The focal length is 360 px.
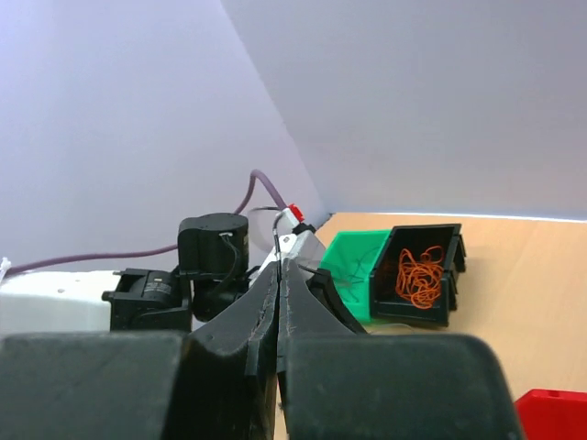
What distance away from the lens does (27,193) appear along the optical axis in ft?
2.026

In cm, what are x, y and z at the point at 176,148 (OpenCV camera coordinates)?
(-25.4, -15.7, 77.1)

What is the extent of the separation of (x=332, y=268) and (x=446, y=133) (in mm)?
329

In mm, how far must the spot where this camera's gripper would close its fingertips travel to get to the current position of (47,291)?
294

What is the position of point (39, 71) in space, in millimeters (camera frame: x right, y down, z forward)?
(-439, -261, 615)

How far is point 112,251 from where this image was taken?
0.707 m

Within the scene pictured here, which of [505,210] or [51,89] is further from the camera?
[505,210]

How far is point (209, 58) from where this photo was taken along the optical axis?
2.629 feet

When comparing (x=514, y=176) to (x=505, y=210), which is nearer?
(x=514, y=176)

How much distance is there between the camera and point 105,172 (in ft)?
2.265

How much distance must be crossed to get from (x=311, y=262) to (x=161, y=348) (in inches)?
10.76

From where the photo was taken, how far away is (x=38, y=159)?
623mm

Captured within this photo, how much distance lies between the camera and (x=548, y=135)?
0.556 m

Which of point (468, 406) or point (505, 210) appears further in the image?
point (505, 210)

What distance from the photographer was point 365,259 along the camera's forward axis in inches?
28.51

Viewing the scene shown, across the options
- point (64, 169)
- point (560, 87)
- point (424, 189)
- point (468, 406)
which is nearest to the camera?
point (468, 406)

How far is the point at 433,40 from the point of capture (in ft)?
1.903

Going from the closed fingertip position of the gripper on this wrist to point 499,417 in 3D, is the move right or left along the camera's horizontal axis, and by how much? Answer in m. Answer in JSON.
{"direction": "right", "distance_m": 0.022}

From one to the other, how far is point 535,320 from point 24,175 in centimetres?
82.5

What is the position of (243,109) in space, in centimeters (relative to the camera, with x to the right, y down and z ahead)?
(-12.4, -27.0, 86.3)

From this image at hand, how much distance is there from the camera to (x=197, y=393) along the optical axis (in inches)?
1.46

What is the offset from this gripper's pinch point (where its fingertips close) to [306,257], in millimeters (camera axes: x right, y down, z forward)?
(14, 9, 143)

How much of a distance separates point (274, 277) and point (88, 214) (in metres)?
0.677

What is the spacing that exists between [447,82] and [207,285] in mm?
517

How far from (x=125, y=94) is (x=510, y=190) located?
29.56 inches

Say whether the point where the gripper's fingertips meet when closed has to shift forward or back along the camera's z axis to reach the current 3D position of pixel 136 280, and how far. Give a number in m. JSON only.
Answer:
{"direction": "forward", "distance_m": 0.223}

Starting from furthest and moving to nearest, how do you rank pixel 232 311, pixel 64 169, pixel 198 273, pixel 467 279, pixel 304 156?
pixel 304 156
pixel 64 169
pixel 467 279
pixel 198 273
pixel 232 311
